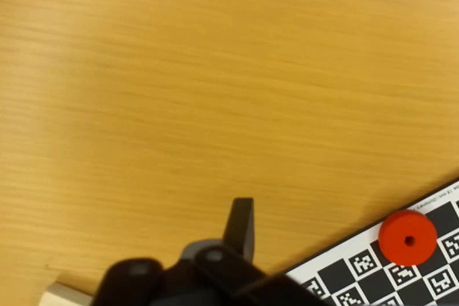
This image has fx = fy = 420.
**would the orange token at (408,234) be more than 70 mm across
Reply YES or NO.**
NO.

